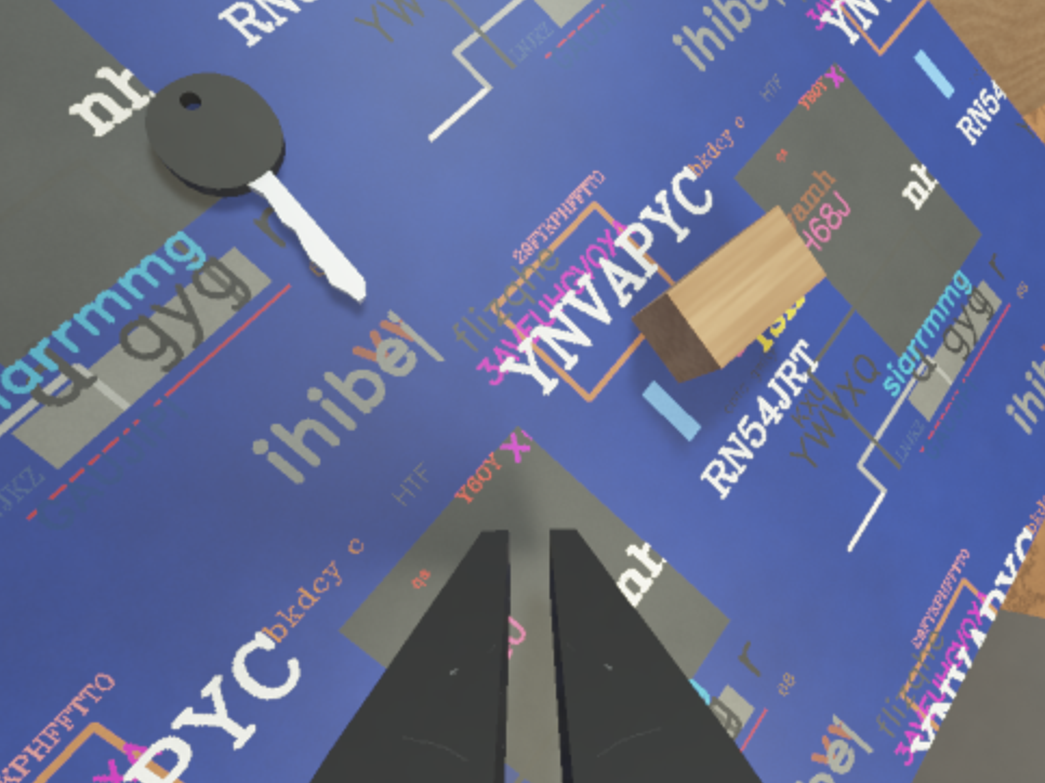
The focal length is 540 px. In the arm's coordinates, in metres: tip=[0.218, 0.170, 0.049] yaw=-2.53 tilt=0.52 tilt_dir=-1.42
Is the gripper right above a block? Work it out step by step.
Block: at (730, 297)
Where the gripper would land: (517, 551)
Error right in the image ≈ 0.048 m
Error up in the image ≈ 0.058 m
Image right, in the arm's axes = (cos(yaw), sin(yaw)) = (cos(-2.53), sin(-2.53)) = (-0.819, -0.574)
Image up, in the arm's axes = (-sin(yaw), cos(yaw)) = (0.574, -0.819)
Move = error right × image right + error up × image up = 0.048 × (-0.819, -0.574) + 0.058 × (0.574, -0.819) = (-0.006, -0.075) m
Goal = tip + move = (0.218, 0.170) + (-0.006, -0.075) = (0.212, 0.095) m
Distance to move = √((-0.006)² + (-0.075)²) = 0.075 m
Lined up (within 0.02 m)? 0.075 ≥ 0.02, so no
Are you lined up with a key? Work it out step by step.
Key: at (236, 158)
Where the gripper would land: (517, 551)
Error right in the image ≈ -0.060 m
Error up in the image ≈ 0.086 m
Image right, in the arm's axes = (cos(yaw), sin(yaw)) = (cos(-2.53), sin(-2.53)) = (-0.819, -0.574)
Image up, in the arm's axes = (-sin(yaw), cos(yaw)) = (0.574, -0.819)
Move = error right × image right + error up × image up = -0.060 × (-0.819, -0.574) + 0.086 × (0.574, -0.819) = (0.099, -0.036) m
Goal = tip + move = (0.218, 0.170) + (0.099, -0.036) = (0.317, 0.134) m
Distance to move = √(0.099² + (-0.036)²) = 0.105 m
Lined up (within 0.02 m)? 0.105 ≥ 0.02, so no
